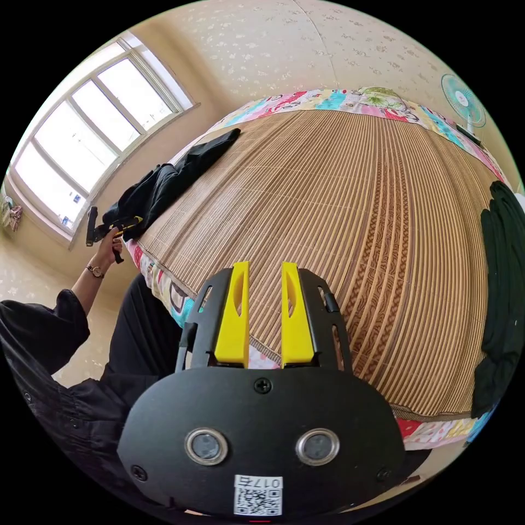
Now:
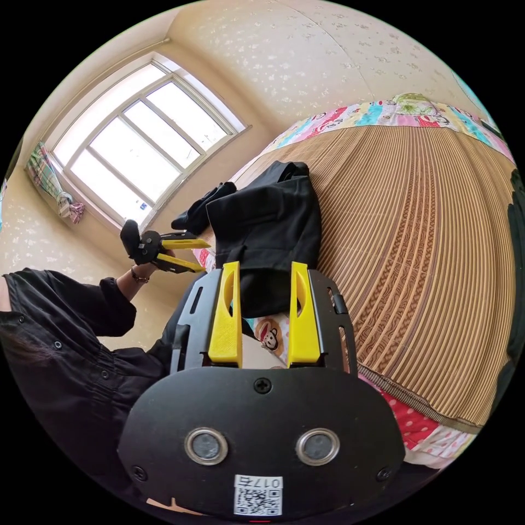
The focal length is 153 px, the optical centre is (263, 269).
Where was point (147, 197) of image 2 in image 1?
[81, 188]
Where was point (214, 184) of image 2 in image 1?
[151, 167]
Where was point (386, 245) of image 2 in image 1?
[356, 245]
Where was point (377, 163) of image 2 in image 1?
[339, 149]
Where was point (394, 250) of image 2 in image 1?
[366, 252]
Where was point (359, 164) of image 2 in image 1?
[319, 147]
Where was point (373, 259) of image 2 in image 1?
[343, 263]
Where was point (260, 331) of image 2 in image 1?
hidden
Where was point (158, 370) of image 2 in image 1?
[116, 408]
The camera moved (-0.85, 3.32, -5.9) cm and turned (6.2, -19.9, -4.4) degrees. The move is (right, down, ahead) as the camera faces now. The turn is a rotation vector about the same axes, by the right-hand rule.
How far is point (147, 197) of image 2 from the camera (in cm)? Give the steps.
In image 1: (81, 188)
Lens distortion: too large to triangulate
Depth by eye ≈ 125.5 cm
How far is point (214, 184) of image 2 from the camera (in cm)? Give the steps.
In image 1: (151, 167)
Lens distortion: too large to triangulate
Depth by eye ≈ 142.9 cm
